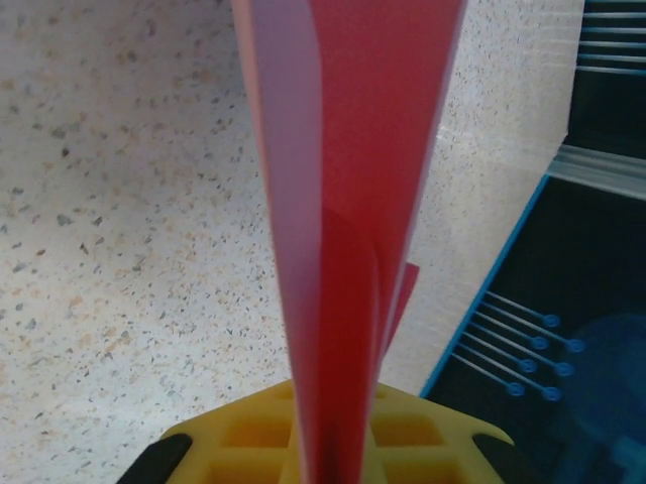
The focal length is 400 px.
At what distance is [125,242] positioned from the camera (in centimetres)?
14.0

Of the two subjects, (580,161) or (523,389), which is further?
(580,161)

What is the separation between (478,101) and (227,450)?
0.329 meters

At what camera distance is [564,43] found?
430mm

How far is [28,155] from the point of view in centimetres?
10.9

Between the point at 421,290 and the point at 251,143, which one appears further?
the point at 421,290

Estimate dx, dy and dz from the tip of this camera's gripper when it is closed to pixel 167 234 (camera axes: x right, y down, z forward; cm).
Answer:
(-6.2, -3.9, 5.8)

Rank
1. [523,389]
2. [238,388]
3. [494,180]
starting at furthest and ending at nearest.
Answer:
[523,389], [494,180], [238,388]

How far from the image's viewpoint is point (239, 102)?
0.504 ft

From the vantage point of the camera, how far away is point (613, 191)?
0.606 m

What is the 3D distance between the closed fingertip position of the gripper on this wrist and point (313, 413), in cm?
2.4

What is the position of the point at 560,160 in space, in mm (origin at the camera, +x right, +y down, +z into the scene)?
(387, -140, 641)

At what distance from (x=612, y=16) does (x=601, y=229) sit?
29.5 cm

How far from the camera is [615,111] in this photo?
21.15 inches

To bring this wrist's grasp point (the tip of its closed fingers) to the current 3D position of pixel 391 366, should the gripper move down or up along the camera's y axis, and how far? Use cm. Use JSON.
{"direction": "down", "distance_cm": 8.6}

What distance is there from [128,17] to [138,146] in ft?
0.124

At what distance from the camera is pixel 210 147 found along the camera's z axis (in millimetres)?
151

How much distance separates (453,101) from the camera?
28.5cm

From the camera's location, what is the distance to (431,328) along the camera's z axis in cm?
44.7

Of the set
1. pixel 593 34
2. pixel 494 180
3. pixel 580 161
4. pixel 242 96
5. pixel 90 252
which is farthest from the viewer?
pixel 580 161

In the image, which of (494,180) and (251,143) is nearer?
(251,143)

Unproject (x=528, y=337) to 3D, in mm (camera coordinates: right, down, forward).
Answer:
(293, 131, 564)

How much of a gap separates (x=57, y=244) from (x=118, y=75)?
56 mm

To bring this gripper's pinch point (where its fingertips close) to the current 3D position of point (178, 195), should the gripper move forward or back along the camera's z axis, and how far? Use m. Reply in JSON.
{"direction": "forward", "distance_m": 0.056}

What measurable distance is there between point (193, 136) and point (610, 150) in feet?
2.209

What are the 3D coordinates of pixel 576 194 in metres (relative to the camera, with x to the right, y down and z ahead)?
(0.408, -0.084, 0.633)

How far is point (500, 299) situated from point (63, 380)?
590 millimetres
